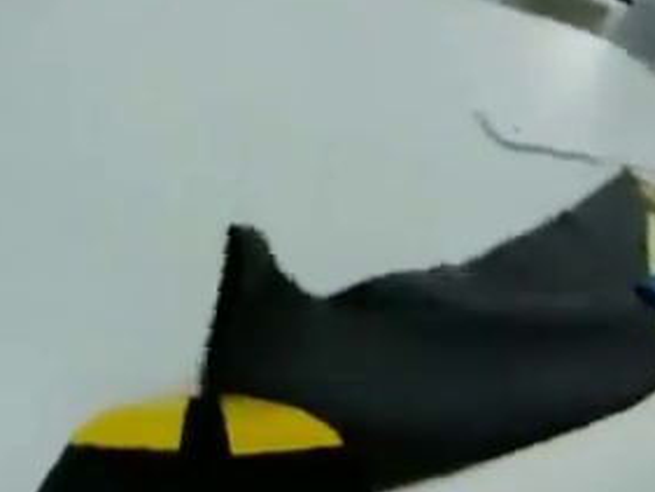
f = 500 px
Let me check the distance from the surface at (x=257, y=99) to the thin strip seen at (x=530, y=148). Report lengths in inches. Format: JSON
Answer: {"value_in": 9.6}
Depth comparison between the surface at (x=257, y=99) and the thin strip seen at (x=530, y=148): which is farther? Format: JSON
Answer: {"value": "thin strip seen at (x=530, y=148)"}
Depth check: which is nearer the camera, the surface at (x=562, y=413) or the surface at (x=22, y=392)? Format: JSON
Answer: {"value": "surface at (x=22, y=392)"}
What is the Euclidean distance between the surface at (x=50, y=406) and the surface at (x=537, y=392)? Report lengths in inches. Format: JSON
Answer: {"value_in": 7.9}
